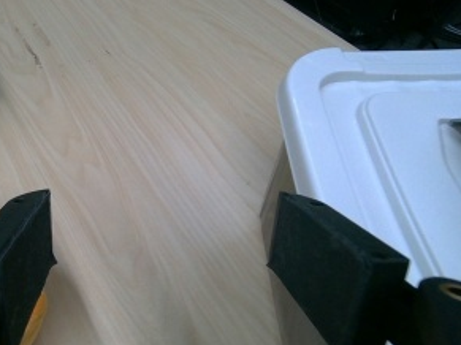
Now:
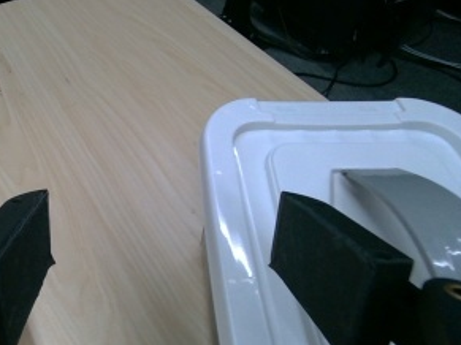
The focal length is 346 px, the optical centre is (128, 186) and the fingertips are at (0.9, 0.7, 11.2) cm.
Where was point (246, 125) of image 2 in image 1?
[332, 75]
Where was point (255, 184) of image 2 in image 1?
[349, 137]
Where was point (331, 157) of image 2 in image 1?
[436, 107]
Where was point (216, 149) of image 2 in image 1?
[301, 99]
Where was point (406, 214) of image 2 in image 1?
out of view
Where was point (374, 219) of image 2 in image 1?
out of view
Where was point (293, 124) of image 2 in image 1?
[385, 74]
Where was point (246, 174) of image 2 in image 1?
[337, 127]
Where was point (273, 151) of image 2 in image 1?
[366, 101]
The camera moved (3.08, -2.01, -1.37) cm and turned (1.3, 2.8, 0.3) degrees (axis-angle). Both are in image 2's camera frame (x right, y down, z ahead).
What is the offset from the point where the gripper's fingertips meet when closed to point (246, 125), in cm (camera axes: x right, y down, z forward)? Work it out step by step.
In image 1: (332, 75)
Lens distortion: small
Corrected for the turn = (332, 75) rotated by (-1.3, -2.8, -0.3) degrees = (308, 85)
Parallax in x = 308 - 246 = 62 px
Pixels from centre = 308 - 128 = 180 px
Depth = (focal length * move right - pixels from centre * move ahead) / parallax = (346 * 3.08 - 180 * (-1.37)) / 62 = (1065.68 - (-246.6)) / 62 = 1312.28 / 62 = 21.2 cm
Right of the camera = (x - centre x) * depth / focal length = (246 - 128) * 21.2 / 346 = 7.2 cm
Down from the camera = (y - centre y) * depth / focal length = (125 - 186) * 21.2 / 346 = -3.7 cm
From the fingertips = (right, down, depth) - fingertips = (7.2, -3.7, 21.2) - (0.9, 0.7, 11.2) = (6.3, -4.4, 10.0) cm
Would closing now pinch that exact spot? no
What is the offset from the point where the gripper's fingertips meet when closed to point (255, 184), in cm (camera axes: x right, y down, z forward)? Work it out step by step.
In image 1: (349, 137)
Lens distortion: small
Corrected for the turn = (349, 137) rotated by (-1.3, -2.8, -0.3) degrees = (325, 145)
Parallax in x = 325 - 255 = 70 px
Pixels from centre = 325 - 128 = 197 px
Depth = (focal length * move right - pixels from centre * move ahead) / parallax = (346 * 3.08 - 197 * (-1.37)) / 70 = (1065.68 - (-269.89)) / 70 = 1335.57 / 70 = 19.1 cm
Right of the camera = (x - centre x) * depth / focal length = (255 - 128) * 19.1 / 346 = 7.0 cm
Down from the camera = (y - centre y) * depth / focal length = (184 - 186) * 19.1 / 346 = -0.1 cm
From the fingertips = (right, down, depth) - fingertips = (7.0, -0.1, 19.1) - (0.9, 0.7, 11.2) = (6.1, -0.8, 7.9) cm
Would closing now pinch that exact spot? no
